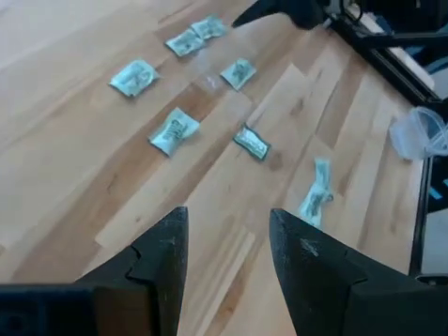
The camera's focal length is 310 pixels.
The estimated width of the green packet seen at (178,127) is 30 millimeters.
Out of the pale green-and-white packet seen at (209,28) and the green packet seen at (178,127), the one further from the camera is the pale green-and-white packet.
